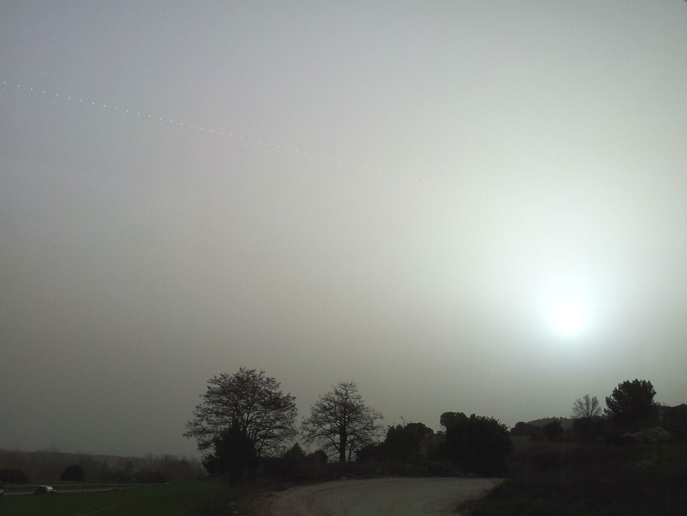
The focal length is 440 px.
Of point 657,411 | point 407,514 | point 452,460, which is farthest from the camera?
point 452,460

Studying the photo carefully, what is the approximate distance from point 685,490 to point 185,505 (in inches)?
826

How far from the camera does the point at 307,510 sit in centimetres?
1752

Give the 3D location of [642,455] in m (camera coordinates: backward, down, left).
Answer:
(-18.39, 8.27, -12.44)

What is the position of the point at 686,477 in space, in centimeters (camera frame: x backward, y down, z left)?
(-1202, 603, -933)

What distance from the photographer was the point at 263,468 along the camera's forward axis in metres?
34.1

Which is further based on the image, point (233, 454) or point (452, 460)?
point (452, 460)

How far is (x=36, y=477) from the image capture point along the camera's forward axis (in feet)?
254

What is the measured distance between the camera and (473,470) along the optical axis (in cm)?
4332

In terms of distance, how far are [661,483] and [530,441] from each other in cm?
4220

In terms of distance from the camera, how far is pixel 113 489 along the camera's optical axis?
190 ft

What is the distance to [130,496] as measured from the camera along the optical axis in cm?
3919

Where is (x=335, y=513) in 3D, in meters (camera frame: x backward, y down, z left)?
(-16.59, 9.65, 0.29)

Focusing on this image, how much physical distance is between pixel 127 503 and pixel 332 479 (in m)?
14.8

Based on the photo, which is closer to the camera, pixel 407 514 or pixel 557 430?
pixel 407 514

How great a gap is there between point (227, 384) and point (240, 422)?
10.5ft

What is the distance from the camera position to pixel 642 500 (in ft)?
38.7

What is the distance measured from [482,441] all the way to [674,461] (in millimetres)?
30158

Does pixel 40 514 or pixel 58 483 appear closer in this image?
pixel 40 514

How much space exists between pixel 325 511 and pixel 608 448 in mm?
13821

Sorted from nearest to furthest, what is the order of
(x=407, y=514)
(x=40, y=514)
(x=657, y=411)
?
(x=407, y=514)
(x=40, y=514)
(x=657, y=411)

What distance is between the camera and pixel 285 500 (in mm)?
20672

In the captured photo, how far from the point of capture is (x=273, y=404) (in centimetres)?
3664
